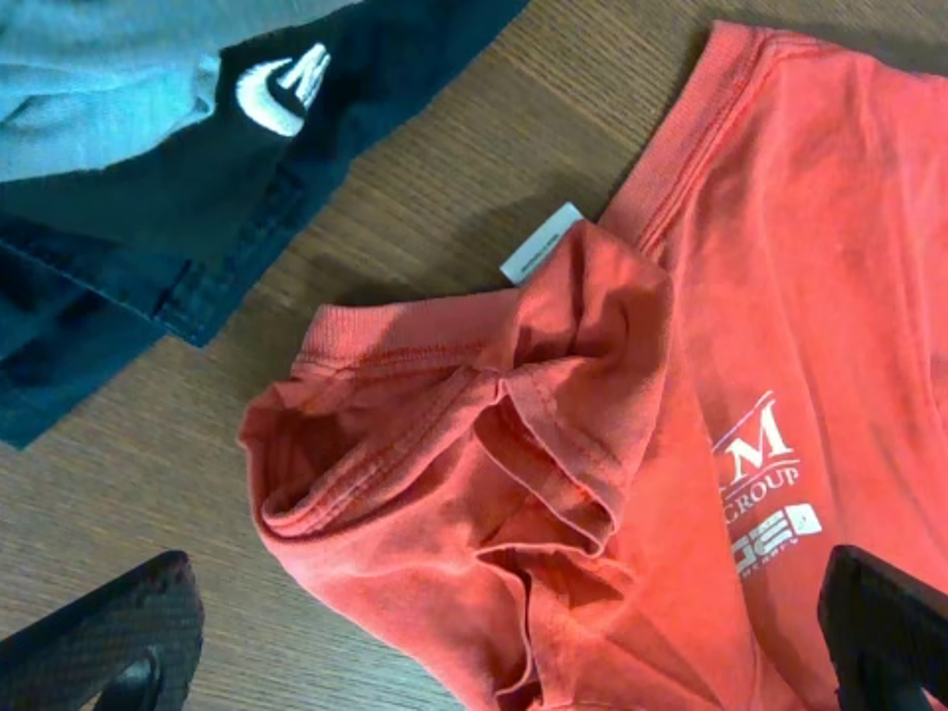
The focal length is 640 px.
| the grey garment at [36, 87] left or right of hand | left |
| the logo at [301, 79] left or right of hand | left |
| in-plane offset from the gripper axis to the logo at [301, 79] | left by 0.05 m, up by 0.06 m |
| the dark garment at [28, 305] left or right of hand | left |
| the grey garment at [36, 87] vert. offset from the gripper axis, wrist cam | up by 0.07 m |
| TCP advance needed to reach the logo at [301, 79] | 0.09 m |
